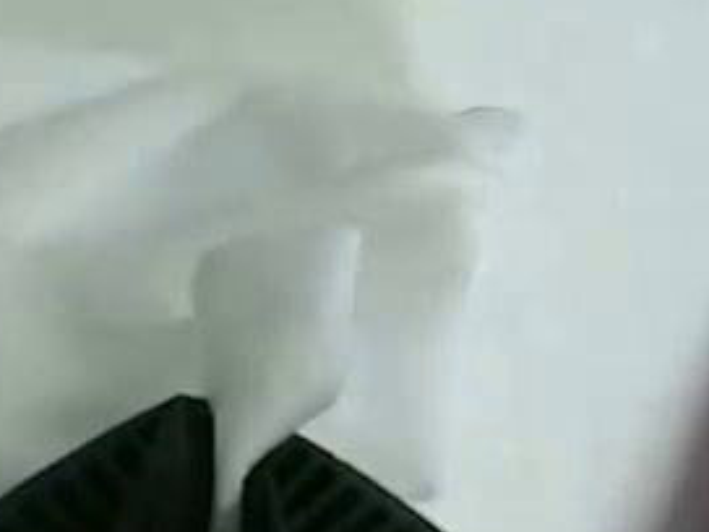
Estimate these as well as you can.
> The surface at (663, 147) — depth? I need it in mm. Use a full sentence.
Seen from the camera, the surface at (663, 147) lies at a depth of 229 millimeters.
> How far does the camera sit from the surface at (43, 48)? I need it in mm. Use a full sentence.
The distance between the lens and the surface at (43, 48) is 213 millimeters.
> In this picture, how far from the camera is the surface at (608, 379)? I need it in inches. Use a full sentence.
Seen from the camera, the surface at (608, 379) lies at a depth of 9.2 inches.
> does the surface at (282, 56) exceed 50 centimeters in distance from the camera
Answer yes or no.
no
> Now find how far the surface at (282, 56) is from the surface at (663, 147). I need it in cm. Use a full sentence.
The distance of the surface at (663, 147) from the surface at (282, 56) is about 7.5 centimeters.
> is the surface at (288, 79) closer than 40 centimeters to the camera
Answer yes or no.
yes
